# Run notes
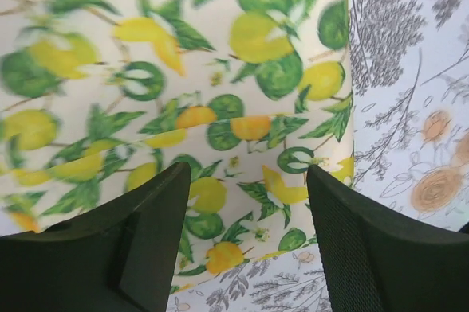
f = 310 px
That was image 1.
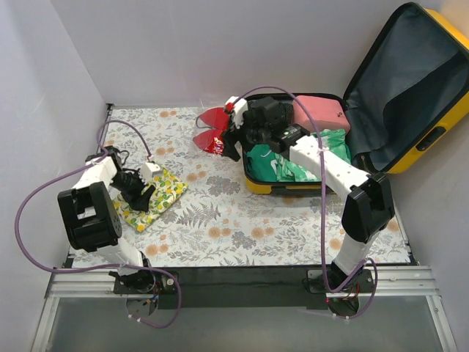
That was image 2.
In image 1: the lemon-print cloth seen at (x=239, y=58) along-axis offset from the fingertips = 2.9 centimetres
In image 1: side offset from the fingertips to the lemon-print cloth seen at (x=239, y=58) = 0.3 centimetres to the left
